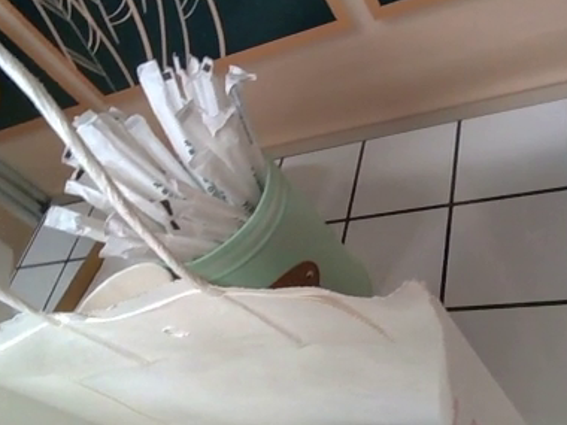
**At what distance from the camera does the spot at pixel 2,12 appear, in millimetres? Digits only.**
642

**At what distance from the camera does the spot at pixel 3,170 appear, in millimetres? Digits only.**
884

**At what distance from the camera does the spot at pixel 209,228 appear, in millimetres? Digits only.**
357

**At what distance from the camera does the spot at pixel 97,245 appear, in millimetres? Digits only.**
646

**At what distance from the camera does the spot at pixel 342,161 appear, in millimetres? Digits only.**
600

